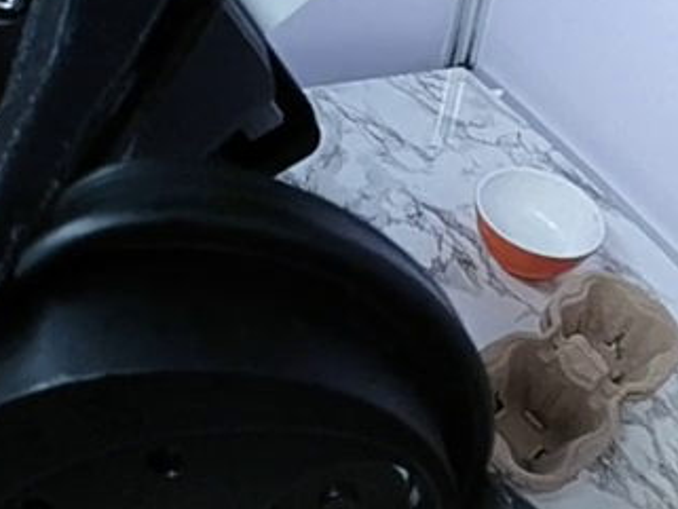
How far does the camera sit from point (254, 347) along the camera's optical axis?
69mm

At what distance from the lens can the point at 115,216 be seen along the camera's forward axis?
71mm

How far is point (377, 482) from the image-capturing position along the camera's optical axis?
0.268 feet

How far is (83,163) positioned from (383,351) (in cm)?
4.3

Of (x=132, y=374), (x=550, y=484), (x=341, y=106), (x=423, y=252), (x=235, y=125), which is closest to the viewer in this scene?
(x=132, y=374)

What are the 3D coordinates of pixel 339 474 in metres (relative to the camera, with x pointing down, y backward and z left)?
(0.024, -0.079, -0.001)

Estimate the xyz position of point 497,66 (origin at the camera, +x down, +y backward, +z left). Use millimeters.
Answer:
(-234, -906, -209)

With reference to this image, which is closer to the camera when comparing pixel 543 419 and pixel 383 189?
pixel 543 419

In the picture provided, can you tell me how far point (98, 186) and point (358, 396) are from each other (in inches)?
1.40

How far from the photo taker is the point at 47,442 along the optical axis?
0.065 meters

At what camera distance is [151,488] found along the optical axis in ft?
0.240

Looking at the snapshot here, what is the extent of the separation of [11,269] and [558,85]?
82.6cm

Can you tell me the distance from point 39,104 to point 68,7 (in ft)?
0.055

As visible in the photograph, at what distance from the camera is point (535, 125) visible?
83.6 cm

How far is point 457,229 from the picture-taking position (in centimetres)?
66.2

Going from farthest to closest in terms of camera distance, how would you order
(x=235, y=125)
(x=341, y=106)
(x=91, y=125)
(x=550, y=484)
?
(x=341, y=106)
(x=550, y=484)
(x=235, y=125)
(x=91, y=125)

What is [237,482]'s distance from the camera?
0.248 ft

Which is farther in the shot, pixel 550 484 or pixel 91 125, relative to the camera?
pixel 550 484

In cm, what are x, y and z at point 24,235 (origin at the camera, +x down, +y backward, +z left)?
(-0.2, -7.2, 3.3)

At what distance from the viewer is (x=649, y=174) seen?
0.724 meters

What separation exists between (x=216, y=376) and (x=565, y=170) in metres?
0.750

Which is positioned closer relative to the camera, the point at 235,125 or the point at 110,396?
the point at 110,396
